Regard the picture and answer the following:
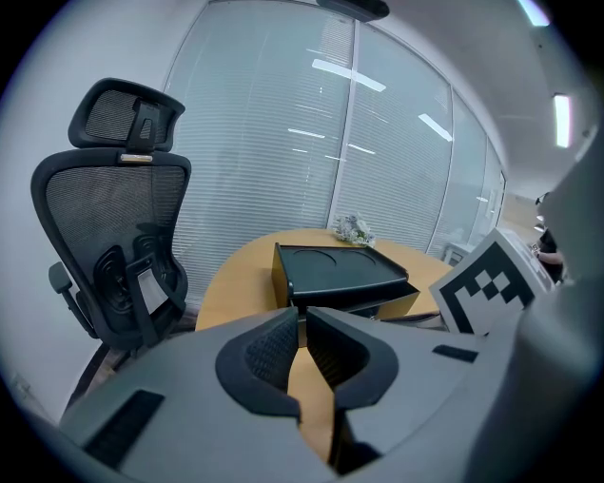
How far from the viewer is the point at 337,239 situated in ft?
2.090

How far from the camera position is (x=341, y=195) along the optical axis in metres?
0.786

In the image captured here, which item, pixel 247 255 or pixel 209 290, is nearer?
pixel 209 290

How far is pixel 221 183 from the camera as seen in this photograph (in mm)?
649

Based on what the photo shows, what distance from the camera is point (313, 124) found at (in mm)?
621

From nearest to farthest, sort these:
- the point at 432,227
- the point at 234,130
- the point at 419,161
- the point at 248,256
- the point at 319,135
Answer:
1. the point at 248,256
2. the point at 234,130
3. the point at 319,135
4. the point at 419,161
5. the point at 432,227

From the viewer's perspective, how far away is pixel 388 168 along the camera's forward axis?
775mm

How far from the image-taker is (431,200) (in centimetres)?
92.8

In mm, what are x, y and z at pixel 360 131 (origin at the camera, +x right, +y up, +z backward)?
(329, 624, -665)

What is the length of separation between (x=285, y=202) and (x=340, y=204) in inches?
12.27

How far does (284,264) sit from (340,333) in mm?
137

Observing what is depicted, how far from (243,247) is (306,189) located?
1.615ft

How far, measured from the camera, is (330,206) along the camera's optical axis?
799 mm

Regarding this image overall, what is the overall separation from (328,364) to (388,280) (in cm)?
19.3

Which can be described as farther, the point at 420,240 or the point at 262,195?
the point at 420,240

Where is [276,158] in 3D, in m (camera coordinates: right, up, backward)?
(-0.129, 0.420, -0.659)

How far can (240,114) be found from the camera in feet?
1.772

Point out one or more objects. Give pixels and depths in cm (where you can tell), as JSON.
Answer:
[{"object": "box", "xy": [340, 269], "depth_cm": 23.7}, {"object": "black mesh office chair", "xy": [123, 237]}]
